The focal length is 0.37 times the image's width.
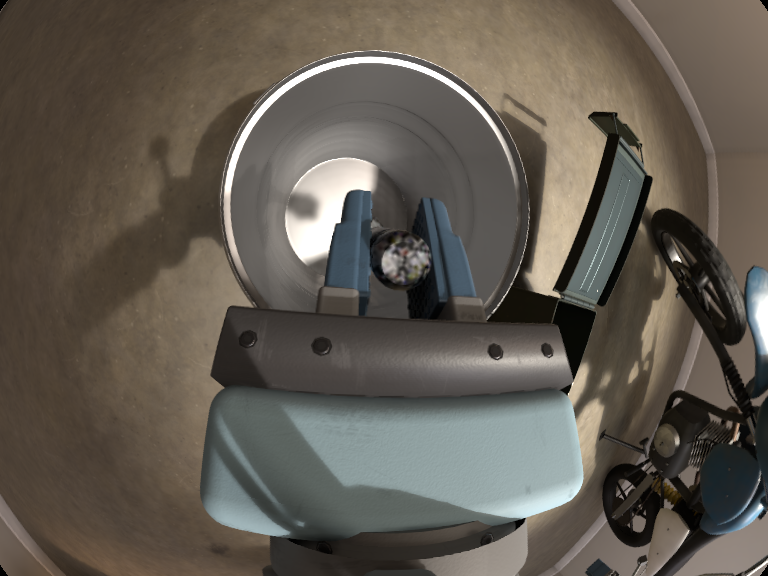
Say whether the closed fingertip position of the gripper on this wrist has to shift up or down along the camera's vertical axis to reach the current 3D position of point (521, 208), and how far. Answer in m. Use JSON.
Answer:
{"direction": "up", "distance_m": 0.053}

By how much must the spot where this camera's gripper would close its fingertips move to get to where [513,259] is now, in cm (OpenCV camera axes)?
(12.9, -0.1, 14.1)

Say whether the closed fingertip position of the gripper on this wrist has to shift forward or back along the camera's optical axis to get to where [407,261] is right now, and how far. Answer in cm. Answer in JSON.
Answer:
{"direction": "back", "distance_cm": 3.9}

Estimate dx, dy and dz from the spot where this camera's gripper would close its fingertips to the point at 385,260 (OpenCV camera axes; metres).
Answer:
(-0.002, 0.020, -0.040)

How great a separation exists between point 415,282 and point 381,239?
0.018 metres

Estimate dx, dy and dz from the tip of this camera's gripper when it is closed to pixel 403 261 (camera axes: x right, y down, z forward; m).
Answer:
(0.003, 0.020, -0.040)

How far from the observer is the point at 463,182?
324 mm

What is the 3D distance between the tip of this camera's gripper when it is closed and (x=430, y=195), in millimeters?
298

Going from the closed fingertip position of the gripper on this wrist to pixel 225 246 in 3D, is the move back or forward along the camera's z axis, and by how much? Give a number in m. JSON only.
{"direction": "forward", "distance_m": 0.055}

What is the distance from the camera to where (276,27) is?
347mm

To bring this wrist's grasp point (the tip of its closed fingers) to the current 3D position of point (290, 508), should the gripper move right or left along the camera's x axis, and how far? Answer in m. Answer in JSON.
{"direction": "left", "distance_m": 0.020}

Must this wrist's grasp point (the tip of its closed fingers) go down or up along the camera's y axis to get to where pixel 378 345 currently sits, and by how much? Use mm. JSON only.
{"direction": "down", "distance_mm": 42}

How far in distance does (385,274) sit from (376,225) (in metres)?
0.201

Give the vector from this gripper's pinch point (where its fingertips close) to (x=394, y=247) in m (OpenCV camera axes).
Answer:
(0.001, 0.016, -0.041)

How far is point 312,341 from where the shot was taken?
63 millimetres

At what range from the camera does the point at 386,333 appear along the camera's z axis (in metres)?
0.067

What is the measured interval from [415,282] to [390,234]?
1.7 cm

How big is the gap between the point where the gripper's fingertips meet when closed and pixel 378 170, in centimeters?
36.7

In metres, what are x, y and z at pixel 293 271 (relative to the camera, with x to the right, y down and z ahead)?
(-0.114, -0.021, 0.347)

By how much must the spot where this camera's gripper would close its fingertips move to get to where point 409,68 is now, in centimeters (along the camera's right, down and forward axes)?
(2.1, -17.3, 7.9)
